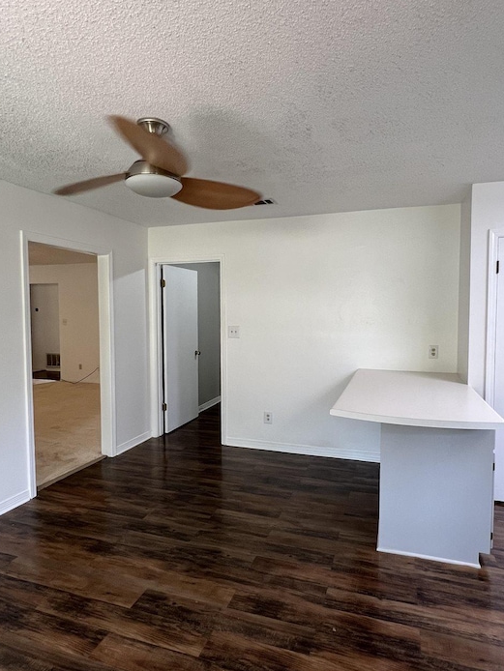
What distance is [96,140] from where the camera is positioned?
2.11m

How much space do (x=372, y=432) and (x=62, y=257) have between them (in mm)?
6111

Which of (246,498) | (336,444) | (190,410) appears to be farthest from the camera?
(190,410)

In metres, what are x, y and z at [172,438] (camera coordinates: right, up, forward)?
(-0.89, -1.17, 4.43)

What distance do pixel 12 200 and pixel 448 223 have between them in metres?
3.43

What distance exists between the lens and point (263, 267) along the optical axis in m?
3.90

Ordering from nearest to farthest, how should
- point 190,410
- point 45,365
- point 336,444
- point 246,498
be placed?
point 246,498 → point 336,444 → point 190,410 → point 45,365

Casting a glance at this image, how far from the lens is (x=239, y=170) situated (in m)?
2.53

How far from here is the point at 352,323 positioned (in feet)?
11.9

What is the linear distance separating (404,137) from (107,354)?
10.2 feet

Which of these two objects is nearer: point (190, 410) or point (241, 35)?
point (241, 35)

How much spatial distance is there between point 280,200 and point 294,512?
2.43 m

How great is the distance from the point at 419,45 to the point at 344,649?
2.36m

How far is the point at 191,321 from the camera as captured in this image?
4882 millimetres

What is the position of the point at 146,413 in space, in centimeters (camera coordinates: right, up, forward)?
(-117, -87, 440)

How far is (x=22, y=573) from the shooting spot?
2192mm

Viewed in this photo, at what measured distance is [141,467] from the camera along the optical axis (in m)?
3.63

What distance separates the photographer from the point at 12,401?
2.90 meters

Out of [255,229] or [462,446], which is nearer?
[462,446]

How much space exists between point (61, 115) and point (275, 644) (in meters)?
2.56

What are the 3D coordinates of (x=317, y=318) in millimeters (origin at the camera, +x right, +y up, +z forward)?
(643, 164, 3739)

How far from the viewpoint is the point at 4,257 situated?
9.19ft

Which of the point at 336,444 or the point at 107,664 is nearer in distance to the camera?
the point at 107,664
